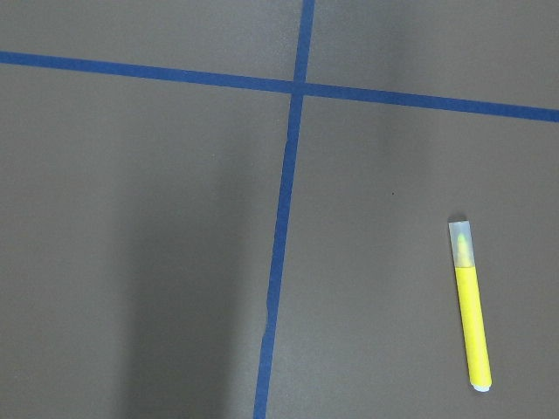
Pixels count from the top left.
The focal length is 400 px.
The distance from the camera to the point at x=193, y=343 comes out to 33.3 cm.
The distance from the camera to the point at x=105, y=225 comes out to 33.6 cm.
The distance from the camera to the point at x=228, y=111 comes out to 33.5 cm.
